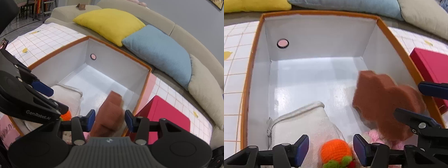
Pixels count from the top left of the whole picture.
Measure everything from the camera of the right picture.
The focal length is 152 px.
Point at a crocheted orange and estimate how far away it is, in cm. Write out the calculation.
Pixel: (335, 152)
Edges: (321, 161), (353, 155)
Apparent size = sqrt((353 - 321)**2 + (161 - 155)**2) = 33 px
True size ~ 4.0 cm
Distance from the camera = focal length * true size / apparent size = 152 * 4.0 / 33 = 18.4 cm
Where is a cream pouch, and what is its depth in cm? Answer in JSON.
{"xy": [302, 124], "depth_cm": 20.8}
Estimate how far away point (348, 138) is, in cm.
24.1
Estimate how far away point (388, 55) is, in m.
0.238
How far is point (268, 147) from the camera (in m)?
0.189
